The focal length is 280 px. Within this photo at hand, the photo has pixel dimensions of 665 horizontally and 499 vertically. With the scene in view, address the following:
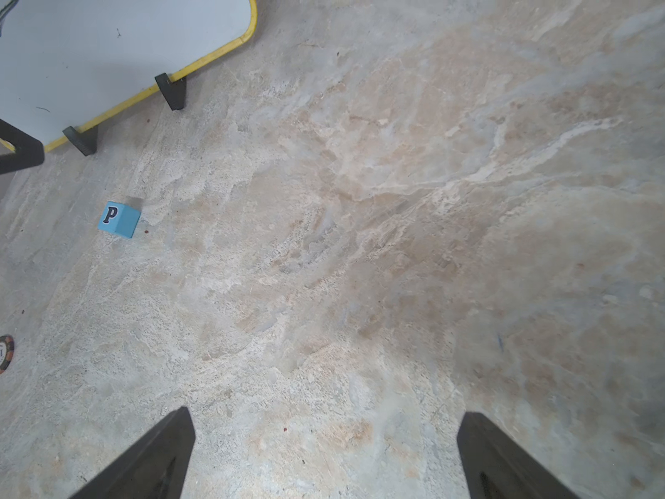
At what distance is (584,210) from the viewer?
17.8 cm

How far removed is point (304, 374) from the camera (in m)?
0.199

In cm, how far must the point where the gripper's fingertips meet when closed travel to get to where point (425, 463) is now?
11.1

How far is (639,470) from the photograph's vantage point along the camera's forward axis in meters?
0.137

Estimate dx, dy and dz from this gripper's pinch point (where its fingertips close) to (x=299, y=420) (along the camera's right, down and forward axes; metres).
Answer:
(-0.021, 0.057, 0.098)

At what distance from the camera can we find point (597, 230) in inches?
6.80

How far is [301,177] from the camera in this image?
0.816 ft

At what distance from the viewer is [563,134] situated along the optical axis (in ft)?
0.638

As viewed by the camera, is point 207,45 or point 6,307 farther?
point 6,307

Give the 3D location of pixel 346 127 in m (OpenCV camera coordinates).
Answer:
(0.012, -0.098, 0.249)

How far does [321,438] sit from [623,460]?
0.527ft

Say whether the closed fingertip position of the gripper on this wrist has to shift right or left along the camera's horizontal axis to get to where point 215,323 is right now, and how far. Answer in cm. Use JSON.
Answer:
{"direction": "left", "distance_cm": 9.8}

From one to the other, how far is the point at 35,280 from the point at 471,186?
1.590 ft

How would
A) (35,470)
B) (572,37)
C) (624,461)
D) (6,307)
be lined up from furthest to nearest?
1. (6,307)
2. (35,470)
3. (572,37)
4. (624,461)

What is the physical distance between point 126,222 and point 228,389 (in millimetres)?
203

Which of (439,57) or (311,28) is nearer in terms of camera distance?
(439,57)

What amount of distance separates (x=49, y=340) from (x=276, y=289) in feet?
0.921

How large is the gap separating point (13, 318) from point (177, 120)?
300 millimetres

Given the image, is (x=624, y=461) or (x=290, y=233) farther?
(x=290, y=233)

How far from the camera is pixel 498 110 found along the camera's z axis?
0.213 m

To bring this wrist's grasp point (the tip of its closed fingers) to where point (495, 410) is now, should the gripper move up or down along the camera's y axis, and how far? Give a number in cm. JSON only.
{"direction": "down", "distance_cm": 3.2}

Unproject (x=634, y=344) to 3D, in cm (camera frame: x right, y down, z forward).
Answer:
(16.1, 4.7, 15.2)

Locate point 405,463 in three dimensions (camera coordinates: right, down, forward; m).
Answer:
(0.044, 0.122, 0.165)

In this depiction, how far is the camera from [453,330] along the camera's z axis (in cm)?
17.9

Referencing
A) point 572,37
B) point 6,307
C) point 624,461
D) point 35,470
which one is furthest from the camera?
point 6,307

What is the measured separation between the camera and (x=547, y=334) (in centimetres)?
16.4

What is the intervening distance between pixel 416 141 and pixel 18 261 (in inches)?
19.68
